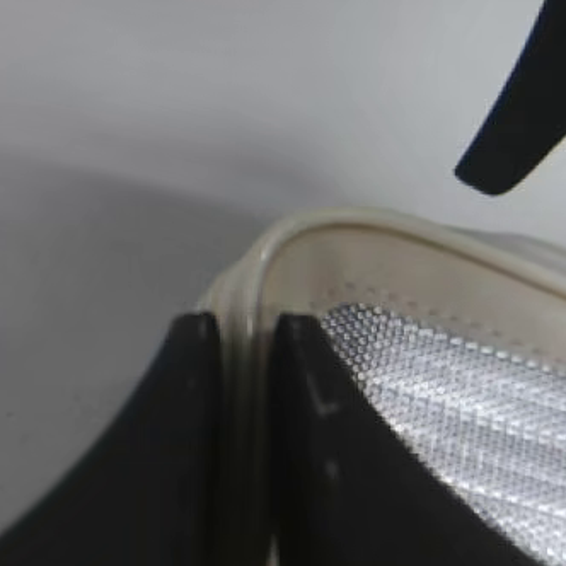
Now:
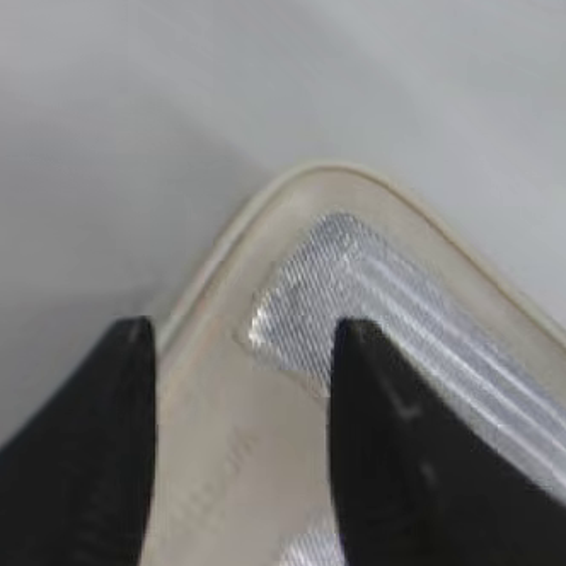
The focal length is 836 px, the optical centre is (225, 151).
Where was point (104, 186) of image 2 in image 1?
[19, 303]
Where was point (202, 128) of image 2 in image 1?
[112, 177]
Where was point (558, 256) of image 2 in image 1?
out of view
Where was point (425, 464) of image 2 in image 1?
on the gripper
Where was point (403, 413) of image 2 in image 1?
on the gripper
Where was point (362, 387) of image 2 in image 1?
on the gripper
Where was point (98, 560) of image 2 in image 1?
on the gripper
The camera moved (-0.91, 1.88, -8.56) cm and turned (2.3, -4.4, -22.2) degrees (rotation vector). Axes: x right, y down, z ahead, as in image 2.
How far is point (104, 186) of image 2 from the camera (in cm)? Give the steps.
Match in image 1: (19, 303)
Lens distortion: small
With the camera's turn undone = (19, 303) rotated by (-2.3, 4.4, 22.2) degrees = (36, 258)
Disparity in y = 258 - 186 = 72 px
Pixels from centre = 258 - 151 = 107 px
Depth = (focal length × move down - pixels from centre × move ahead) / disparity = (836 × 1.88 - 107 × (-8.56)) / 72 = (1571.68 - (-915.92)) / 72 = 2487.6 / 72 = 34.5 cm
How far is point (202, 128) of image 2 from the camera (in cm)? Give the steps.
Match in image 1: (112, 177)
Lens distortion: small
With the camera's turn undone = (112, 177) rotated by (-2.3, 4.4, 22.2) degrees = (167, 177)
Disparity in y = 177 - 128 = 49 px
Pixels from centre = 177 - 151 = 26 px
Depth = (focal length × move down - pixels from centre × move ahead) / disparity = (836 × 1.88 - 26 × (-8.56)) / 49 = (1571.68 - (-222.56)) / 49 = 1794.24 / 49 = 36.6 cm
